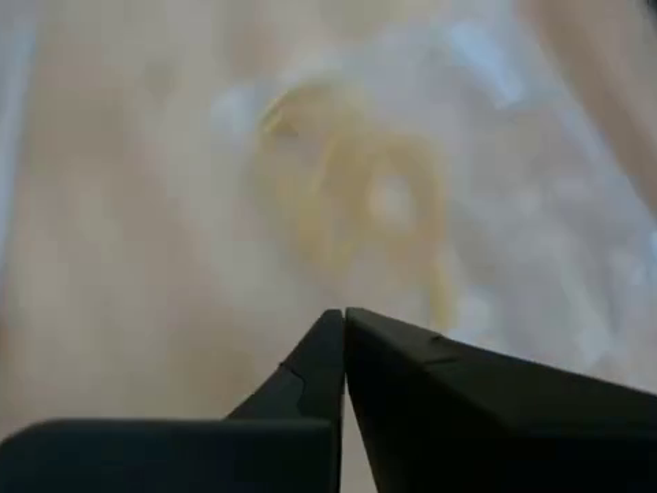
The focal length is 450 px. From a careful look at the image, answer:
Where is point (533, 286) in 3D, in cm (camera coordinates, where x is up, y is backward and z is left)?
(-1.7, -19.1, -8.5)

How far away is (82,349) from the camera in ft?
0.451

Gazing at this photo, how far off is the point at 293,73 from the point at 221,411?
0.132 metres

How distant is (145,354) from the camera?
0.143 metres

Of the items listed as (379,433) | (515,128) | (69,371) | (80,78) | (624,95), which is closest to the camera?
(379,433)

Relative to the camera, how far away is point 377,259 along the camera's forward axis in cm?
17.3

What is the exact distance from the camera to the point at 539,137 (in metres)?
0.210

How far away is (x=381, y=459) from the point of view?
0.270 feet

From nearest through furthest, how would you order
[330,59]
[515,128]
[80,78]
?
[80,78]
[330,59]
[515,128]

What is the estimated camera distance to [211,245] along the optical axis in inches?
6.15

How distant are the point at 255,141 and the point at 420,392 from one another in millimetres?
129

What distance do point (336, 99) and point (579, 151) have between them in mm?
121

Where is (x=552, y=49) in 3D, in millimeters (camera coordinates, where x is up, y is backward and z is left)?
(97, -226, -110)

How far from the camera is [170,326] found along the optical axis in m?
0.147

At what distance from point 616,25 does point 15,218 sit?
296 millimetres

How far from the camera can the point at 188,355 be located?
14.6cm

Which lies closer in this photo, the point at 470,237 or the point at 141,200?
the point at 141,200

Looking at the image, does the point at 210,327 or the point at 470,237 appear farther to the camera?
the point at 470,237

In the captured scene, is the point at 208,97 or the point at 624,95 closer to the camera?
the point at 208,97

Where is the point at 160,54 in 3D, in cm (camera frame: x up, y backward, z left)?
(7.4, -16.6, 6.5)

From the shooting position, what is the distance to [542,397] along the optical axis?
50mm

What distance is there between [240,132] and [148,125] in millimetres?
34

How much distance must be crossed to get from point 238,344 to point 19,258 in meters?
0.077
